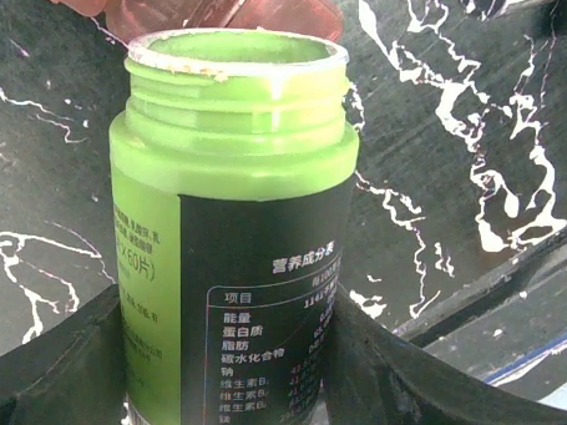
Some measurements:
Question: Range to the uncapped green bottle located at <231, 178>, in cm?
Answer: 8.8 centimeters.

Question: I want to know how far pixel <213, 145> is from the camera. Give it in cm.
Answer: 8.8 centimeters.

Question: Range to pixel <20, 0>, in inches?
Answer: 5.6 inches.

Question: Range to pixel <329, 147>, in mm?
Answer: 96 millimeters.

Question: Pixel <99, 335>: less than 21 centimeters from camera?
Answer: Yes.

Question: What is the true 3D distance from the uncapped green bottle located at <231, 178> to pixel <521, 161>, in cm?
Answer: 18.5 centimeters.

